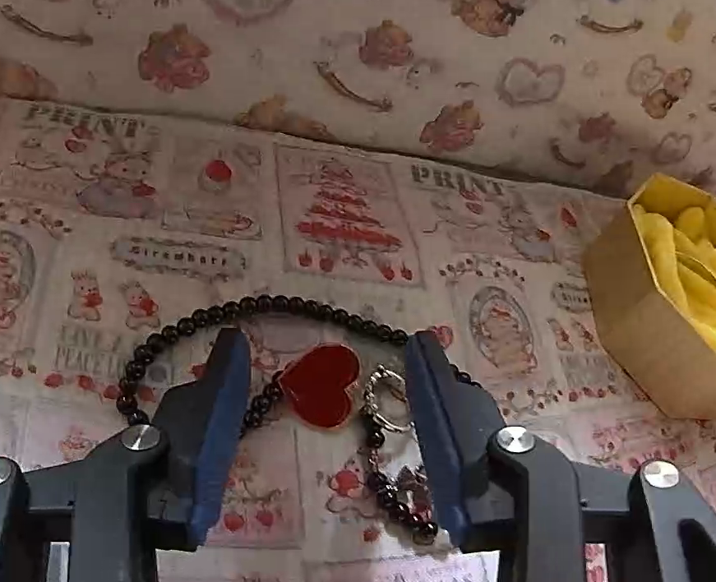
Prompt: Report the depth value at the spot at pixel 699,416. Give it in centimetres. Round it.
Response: 19

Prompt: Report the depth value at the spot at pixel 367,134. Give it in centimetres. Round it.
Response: 22

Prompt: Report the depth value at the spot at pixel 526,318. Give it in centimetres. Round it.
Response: 19

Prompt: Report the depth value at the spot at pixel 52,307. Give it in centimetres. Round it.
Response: 13

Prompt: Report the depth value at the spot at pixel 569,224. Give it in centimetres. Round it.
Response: 24

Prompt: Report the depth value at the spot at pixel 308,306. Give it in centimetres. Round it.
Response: 16

